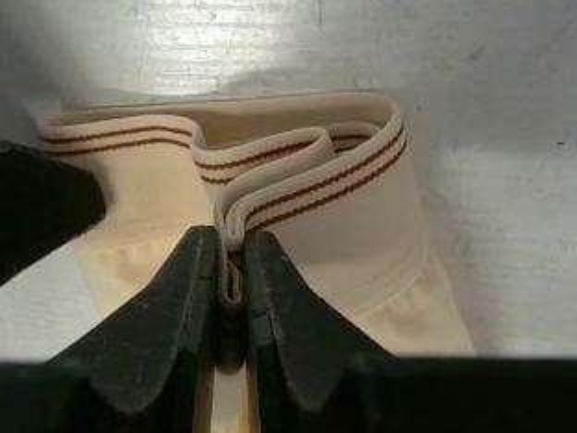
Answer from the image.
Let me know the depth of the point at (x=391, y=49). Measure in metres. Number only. 0.161
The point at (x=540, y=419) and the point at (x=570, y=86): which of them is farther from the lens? point at (x=570, y=86)
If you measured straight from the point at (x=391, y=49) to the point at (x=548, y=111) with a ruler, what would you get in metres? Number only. 0.037
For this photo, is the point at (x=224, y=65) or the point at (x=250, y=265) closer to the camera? point at (x=250, y=265)
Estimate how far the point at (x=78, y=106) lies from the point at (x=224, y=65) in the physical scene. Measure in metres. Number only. 0.042
